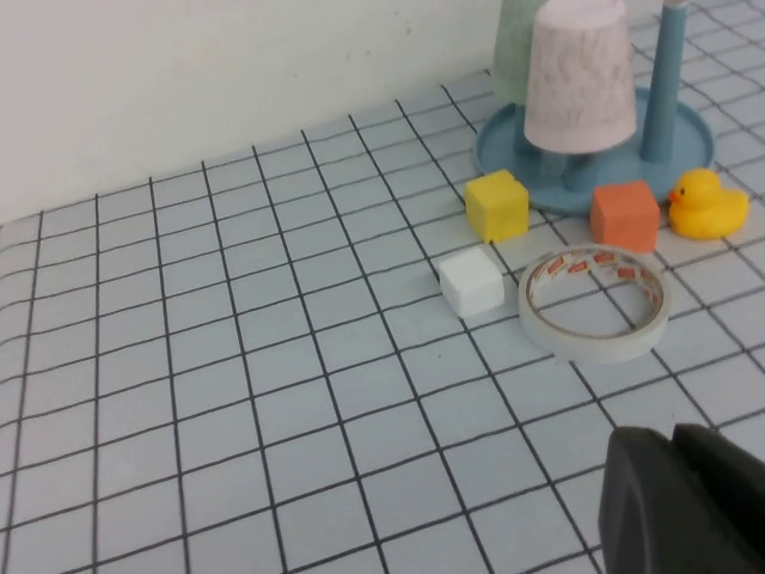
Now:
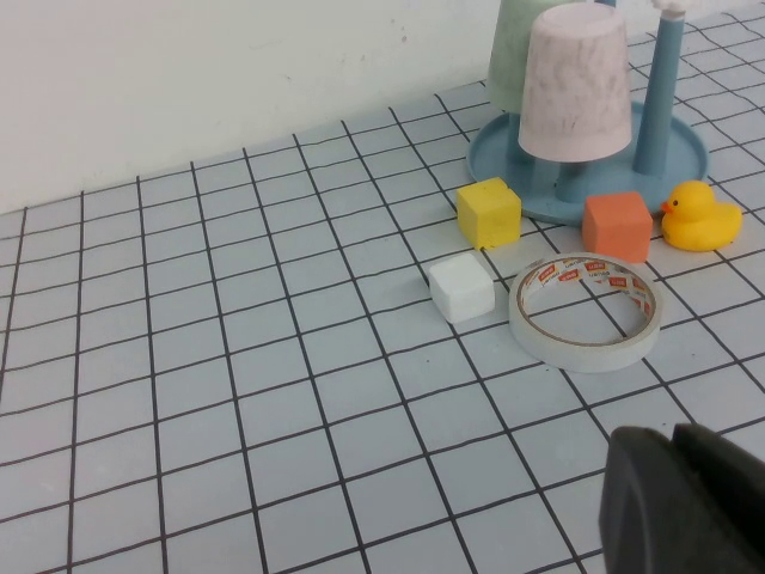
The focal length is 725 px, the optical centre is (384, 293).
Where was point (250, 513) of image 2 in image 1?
[268, 510]
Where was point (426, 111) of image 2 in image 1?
[432, 103]
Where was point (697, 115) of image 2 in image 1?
[704, 99]
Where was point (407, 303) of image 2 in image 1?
[417, 298]
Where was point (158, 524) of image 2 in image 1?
[180, 522]
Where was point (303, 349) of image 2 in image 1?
[316, 347]
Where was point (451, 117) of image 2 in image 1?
[457, 109]
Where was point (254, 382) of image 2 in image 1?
[269, 380]
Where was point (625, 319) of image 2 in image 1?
[634, 311]
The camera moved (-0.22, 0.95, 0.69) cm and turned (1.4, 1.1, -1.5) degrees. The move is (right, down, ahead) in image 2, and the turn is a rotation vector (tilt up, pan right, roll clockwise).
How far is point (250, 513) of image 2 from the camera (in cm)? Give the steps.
In image 1: (268, 510)
Lens distortion: small
With the camera's turn undone = (268, 510) rotated by (-1.4, -1.1, 1.5) degrees = (247, 527)
Shift in y = 527 - 513 = 14 px
Pixels from centre = 527 - 293 = 234 px
Depth = (focal length * move down - pixels from centre * move ahead) / shift = (725 * 0.95 - 234 * 0.69) / 14 = (688.75 - 161.46) / 14 = 527.29 / 14 = 37.7 cm
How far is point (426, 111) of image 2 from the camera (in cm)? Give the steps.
In image 1: (432, 103)
Lens distortion: small
With the camera's turn undone = (432, 103) rotated by (-1.4, -1.1, 1.5) degrees = (422, 123)
Shift in y = 123 - 111 = 12 px
Pixels from centre = 123 - 293 = -170 px
Depth = (focal length * move down - pixels from centre * move ahead) / shift = (725 * 0.95 - (-170) * 0.69) / 12 = (688.75 - (-117.3)) / 12 = 806.05 / 12 = 67.2 cm
